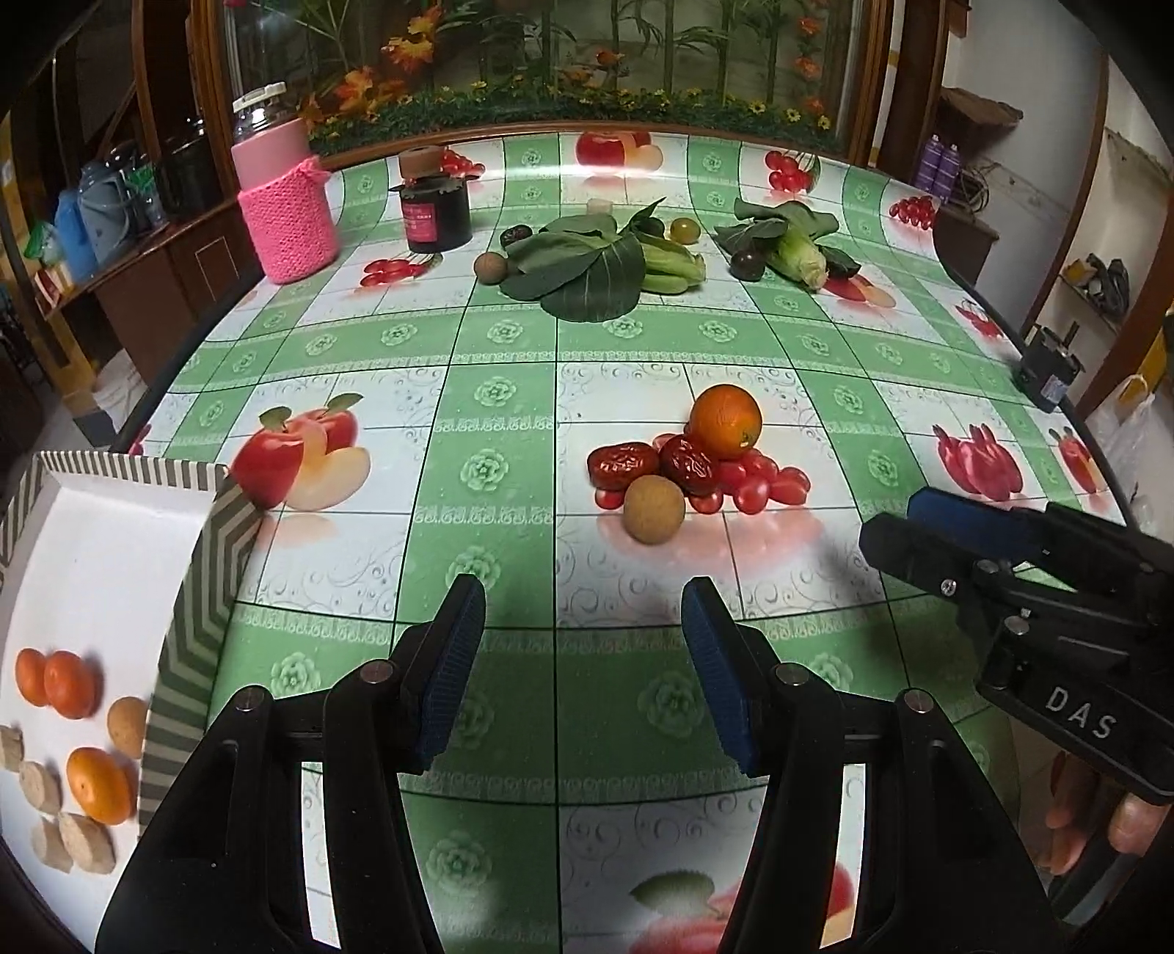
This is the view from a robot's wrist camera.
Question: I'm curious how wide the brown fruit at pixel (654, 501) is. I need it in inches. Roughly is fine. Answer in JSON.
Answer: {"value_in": 1}

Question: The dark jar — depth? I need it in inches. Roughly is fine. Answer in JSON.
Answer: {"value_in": 12}

